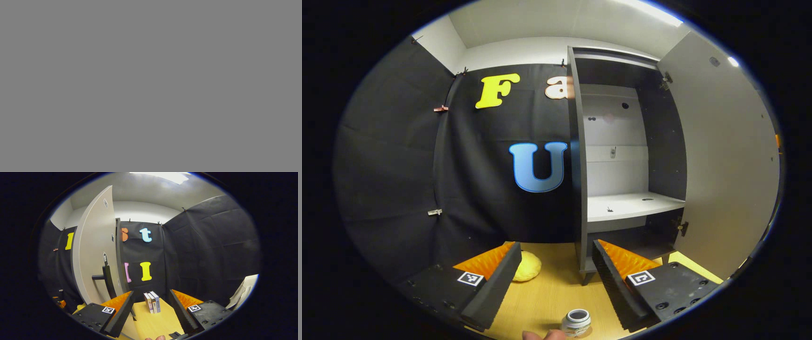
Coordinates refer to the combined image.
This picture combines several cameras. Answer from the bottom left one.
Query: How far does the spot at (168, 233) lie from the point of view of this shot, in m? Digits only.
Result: 1.070
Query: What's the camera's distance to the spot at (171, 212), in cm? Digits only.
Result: 156.7
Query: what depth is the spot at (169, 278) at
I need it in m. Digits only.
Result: 1.011
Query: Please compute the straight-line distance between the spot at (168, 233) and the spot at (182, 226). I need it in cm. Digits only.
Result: 32.8
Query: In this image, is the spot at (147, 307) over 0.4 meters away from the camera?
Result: Yep
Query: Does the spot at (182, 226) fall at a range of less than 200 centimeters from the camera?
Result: Yep
